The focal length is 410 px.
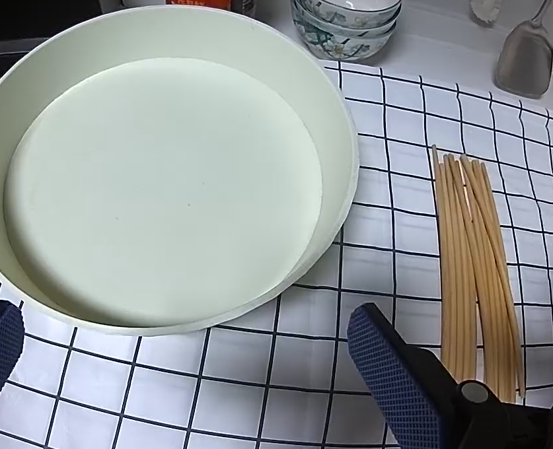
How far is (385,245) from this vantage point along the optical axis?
0.330 metres

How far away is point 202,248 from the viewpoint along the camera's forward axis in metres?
0.282

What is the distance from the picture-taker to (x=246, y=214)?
29.9 cm

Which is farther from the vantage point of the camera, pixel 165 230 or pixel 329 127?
pixel 329 127

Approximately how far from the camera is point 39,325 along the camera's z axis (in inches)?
9.85

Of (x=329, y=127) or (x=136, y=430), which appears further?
(x=329, y=127)

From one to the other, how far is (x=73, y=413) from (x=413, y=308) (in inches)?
10.35

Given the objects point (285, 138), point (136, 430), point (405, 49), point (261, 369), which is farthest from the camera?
point (405, 49)

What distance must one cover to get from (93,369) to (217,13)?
308 millimetres

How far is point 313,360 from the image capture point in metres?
0.279

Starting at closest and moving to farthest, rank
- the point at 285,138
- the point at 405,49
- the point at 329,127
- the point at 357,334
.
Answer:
the point at 357,334, the point at 329,127, the point at 285,138, the point at 405,49

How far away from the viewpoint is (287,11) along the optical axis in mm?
442

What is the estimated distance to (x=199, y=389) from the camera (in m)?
0.258

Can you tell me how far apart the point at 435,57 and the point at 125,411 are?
510mm

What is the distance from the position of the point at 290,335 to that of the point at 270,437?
0.075 metres

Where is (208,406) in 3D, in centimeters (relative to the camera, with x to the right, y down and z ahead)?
(-4.1, 12.4, 25.3)

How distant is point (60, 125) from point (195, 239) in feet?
0.535

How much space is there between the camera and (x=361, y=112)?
0.387m

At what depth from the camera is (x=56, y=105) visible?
0.319 metres

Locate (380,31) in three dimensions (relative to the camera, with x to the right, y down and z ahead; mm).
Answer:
(112, -186, 364)

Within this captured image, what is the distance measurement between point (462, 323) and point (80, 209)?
1.047 feet

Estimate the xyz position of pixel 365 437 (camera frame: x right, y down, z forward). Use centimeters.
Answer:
(7.0, 15.1, 25.8)

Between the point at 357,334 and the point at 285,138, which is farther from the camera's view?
the point at 285,138
